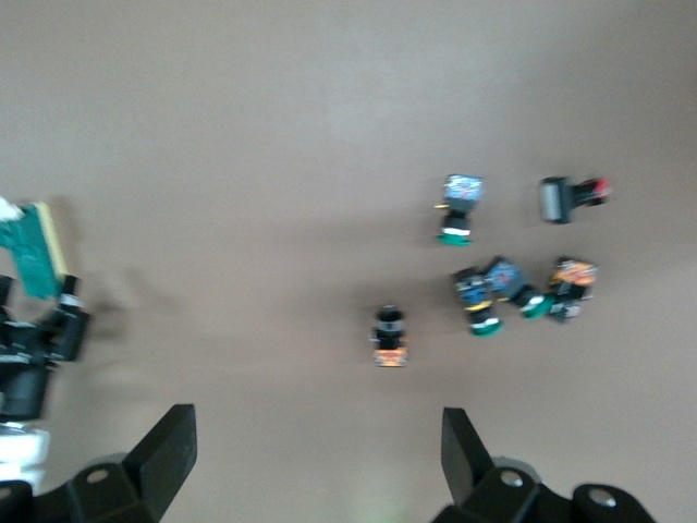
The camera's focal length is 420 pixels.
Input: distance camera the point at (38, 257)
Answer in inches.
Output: 21.0 in
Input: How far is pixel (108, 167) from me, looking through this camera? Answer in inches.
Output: 20.6 in
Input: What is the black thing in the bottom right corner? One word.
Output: Gripper
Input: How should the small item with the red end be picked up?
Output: Gently, by its dark middle.
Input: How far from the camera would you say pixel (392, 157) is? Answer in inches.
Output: 19.2 in
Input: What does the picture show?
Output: Several small, dark objects with colourful parts lie scattered on a plain grey surface, with black gripper fingers at the bottom and a teal item beside black machinery on the left.
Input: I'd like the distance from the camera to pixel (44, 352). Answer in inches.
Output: 20.0 in
